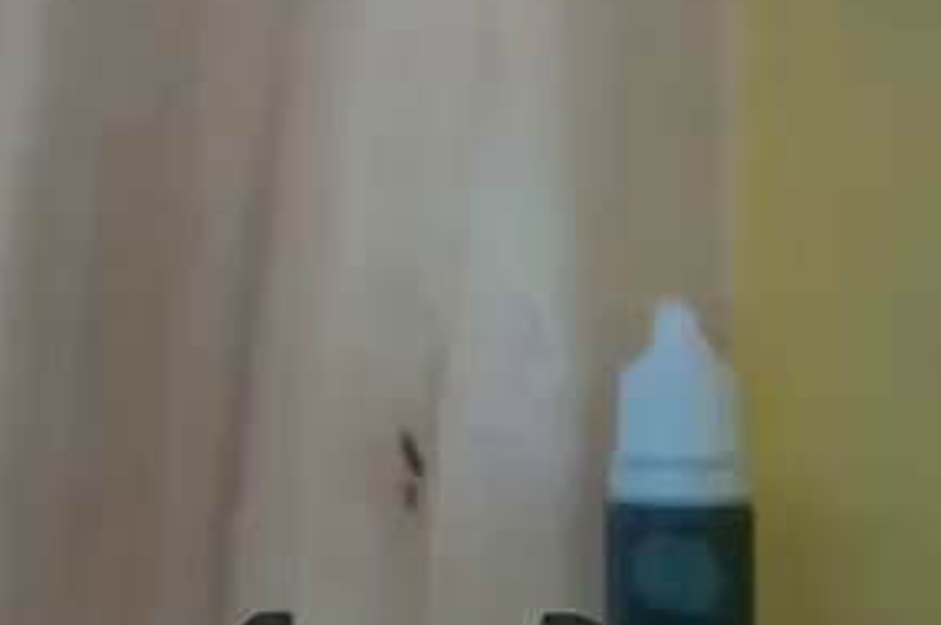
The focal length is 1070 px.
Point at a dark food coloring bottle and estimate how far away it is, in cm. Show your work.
Position in the image: (682, 501)
Endpoints: (610, 495), (745, 495)
Span in pixels = 745 - 610 = 135 px
True span ≈ 1.7 cm
Depth = focal length × true span / span in pixels = 1070 × 1.7 / 135 = 13.5 cm
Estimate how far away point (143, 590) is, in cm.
14.9
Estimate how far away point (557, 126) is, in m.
0.146
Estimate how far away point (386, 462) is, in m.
0.149
